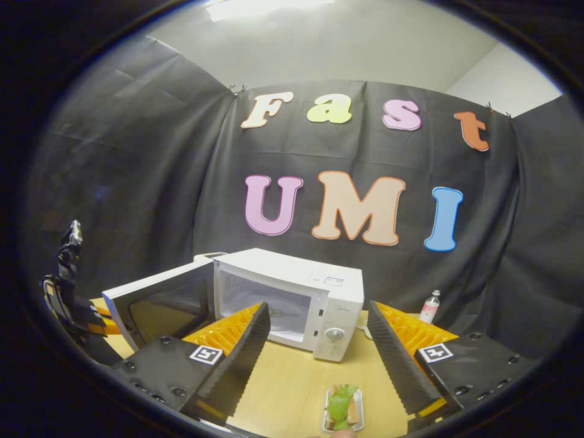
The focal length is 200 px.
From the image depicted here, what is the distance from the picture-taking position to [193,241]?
103.2 centimetres

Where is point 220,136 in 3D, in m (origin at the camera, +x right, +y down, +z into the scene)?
(-0.441, -0.549, 1.002)

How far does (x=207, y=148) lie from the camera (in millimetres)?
981

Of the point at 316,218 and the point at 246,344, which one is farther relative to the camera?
the point at 316,218

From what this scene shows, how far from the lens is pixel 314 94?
87.0 centimetres

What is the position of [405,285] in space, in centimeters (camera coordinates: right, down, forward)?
(47.6, 32.4, 68.0)

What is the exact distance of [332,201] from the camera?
805 millimetres

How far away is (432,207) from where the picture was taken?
0.657m

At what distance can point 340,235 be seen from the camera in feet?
2.576

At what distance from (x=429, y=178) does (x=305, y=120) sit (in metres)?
0.675

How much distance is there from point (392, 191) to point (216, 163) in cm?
92.0

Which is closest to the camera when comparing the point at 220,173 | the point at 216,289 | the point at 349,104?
the point at 216,289

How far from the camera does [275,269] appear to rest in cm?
52.8

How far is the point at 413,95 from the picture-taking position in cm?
68.3

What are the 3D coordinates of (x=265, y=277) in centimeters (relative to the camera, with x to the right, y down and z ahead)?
(-6.9, 16.5, 46.1)

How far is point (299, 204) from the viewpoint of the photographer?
855 millimetres

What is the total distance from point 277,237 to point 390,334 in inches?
31.77

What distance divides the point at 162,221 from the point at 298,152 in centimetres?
79.4

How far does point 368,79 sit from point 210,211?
4.244 feet

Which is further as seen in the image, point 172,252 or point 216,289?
point 172,252

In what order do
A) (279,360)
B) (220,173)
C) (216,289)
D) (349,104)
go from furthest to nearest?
(220,173)
(349,104)
(216,289)
(279,360)

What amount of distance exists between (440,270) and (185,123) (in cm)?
151.3

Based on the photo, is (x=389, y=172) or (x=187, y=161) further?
(x=187, y=161)
